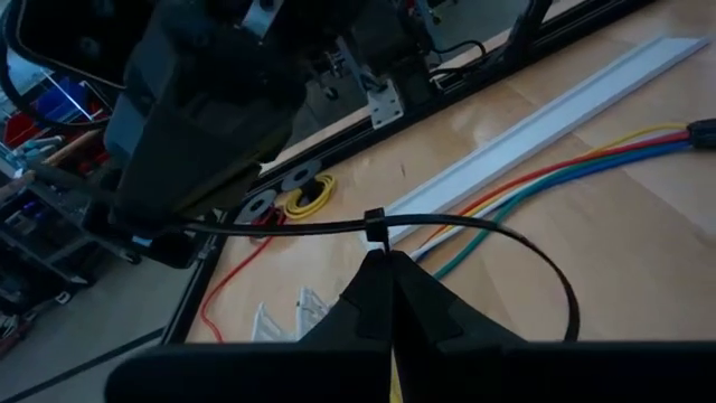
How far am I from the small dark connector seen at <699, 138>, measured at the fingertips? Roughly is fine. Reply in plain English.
Distance from the fingertips to the small dark connector seen at <699, 138>: 12 inches.
